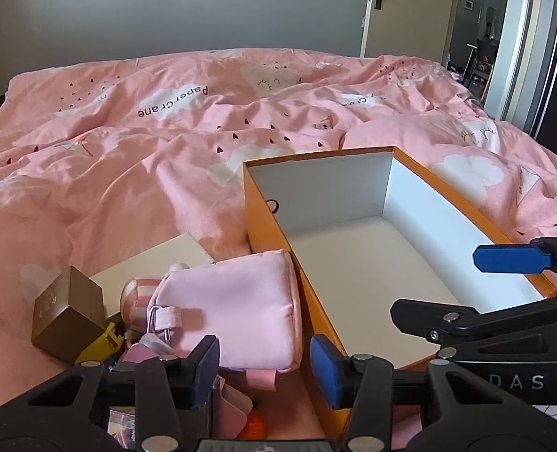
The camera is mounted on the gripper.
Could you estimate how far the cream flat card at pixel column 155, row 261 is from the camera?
14.3 inches
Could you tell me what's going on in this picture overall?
A black gripper reaches in over a rumpled pink patterned cloth. Near it are an open container with a pale interior, a soft pink item and a small pile of assorted objects. A doorway and a plain wall can be seen in the background.
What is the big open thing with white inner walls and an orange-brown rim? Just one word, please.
Box
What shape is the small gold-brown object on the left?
Roughly a cube
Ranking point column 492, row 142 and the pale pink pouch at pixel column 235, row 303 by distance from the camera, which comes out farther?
point column 492, row 142
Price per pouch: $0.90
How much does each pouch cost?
$0.90 per pouch
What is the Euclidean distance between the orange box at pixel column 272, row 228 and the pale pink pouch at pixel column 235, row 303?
3.5 inches
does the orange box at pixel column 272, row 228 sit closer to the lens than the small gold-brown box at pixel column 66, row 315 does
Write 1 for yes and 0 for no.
0
